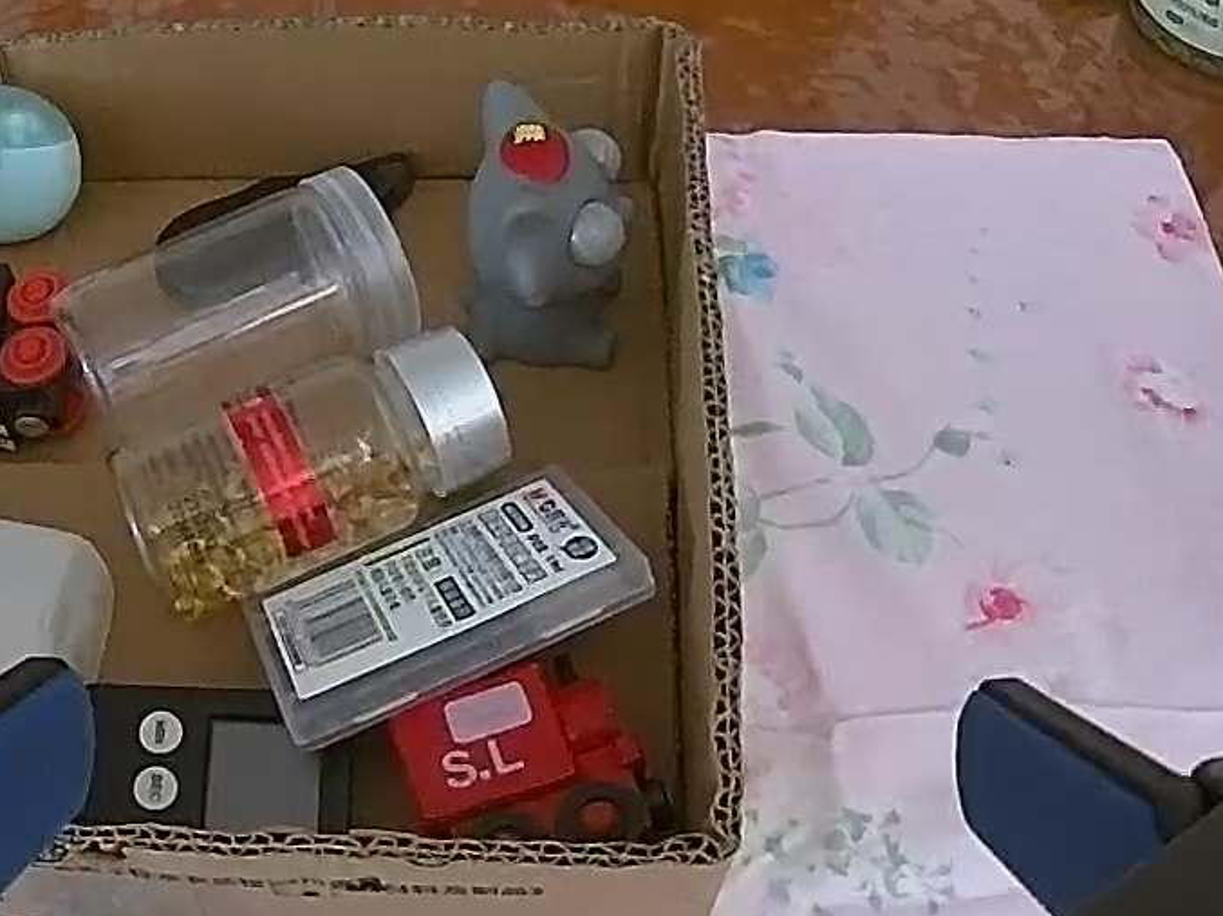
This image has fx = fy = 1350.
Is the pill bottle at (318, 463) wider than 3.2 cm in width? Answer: Yes
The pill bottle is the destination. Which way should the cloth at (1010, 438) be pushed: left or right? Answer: Left
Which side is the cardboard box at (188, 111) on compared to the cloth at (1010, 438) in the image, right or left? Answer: Left
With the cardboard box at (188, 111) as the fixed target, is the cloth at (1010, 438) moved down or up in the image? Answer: Up
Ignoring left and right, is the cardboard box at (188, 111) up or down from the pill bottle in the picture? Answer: Up
